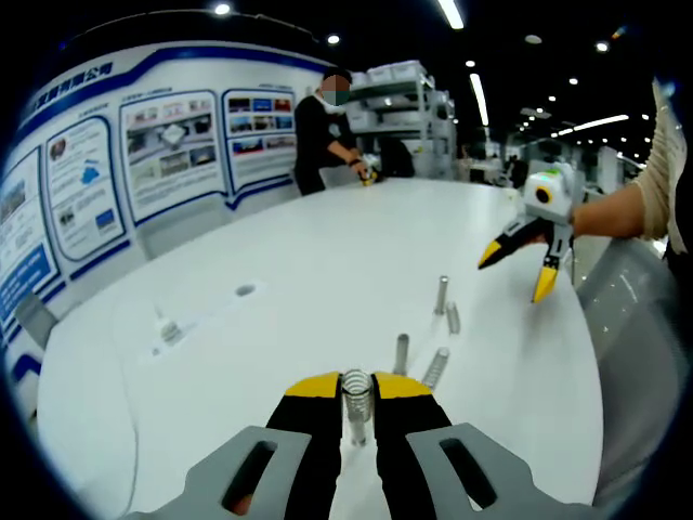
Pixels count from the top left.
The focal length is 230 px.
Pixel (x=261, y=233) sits 72.1 cm from the camera.
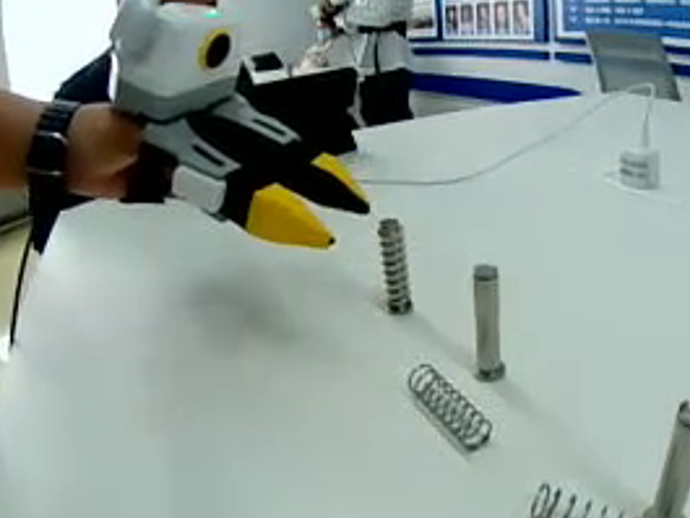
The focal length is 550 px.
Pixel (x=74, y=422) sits 27.6 cm from the camera.
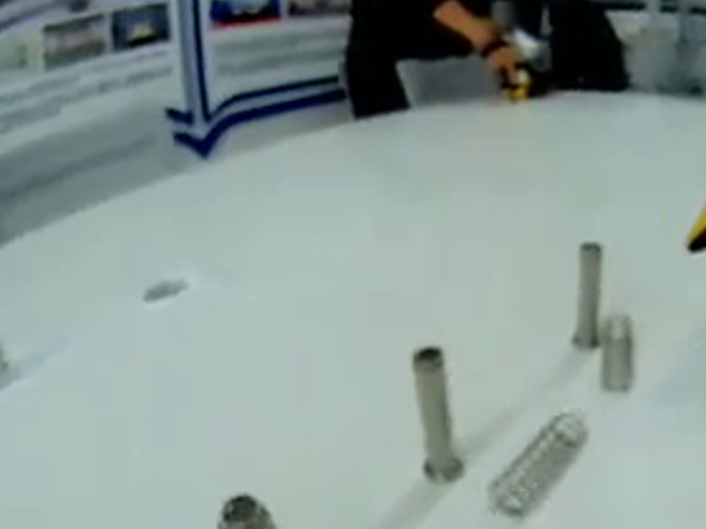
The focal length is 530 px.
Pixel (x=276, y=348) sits 32.9 cm from the camera.
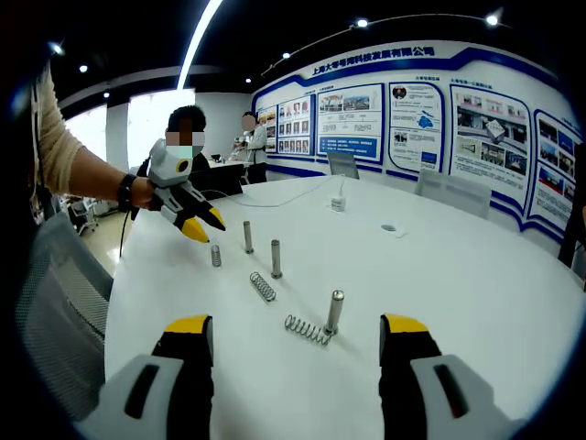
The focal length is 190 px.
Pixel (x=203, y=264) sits 29.6 cm from the camera.
